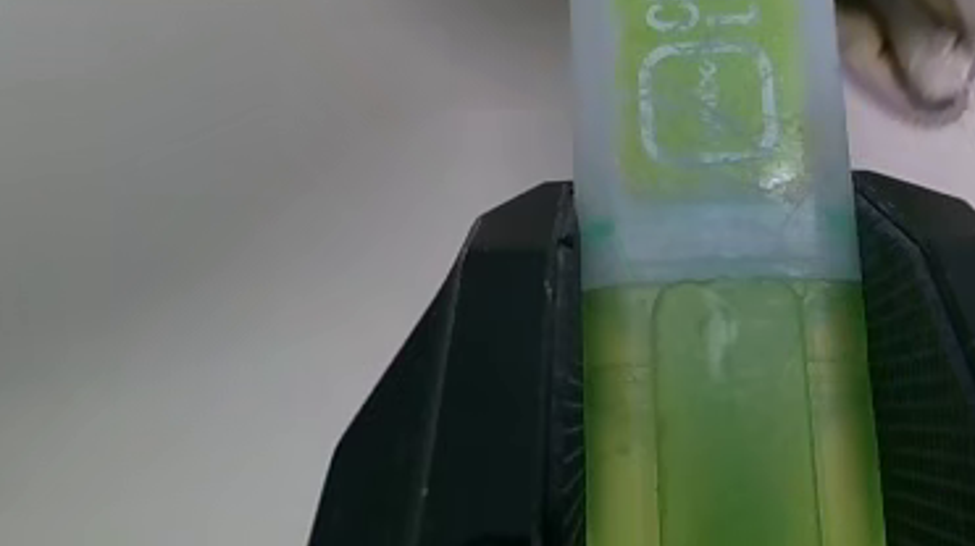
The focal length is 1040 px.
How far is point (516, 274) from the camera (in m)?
0.08
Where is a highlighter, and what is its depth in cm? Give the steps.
Position in the image: (708, 127)
Opposite edges: (573, 155), (846, 148)
Size in pixels = sqrt((846 - 573)**2 + (155 - 148)**2) = 273 px
True size ~ 2.3 cm
Distance = focal length * true size / size in pixels = 1040 * 2.3 / 273 = 8.8 cm
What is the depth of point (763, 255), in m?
0.08
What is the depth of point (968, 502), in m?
0.06
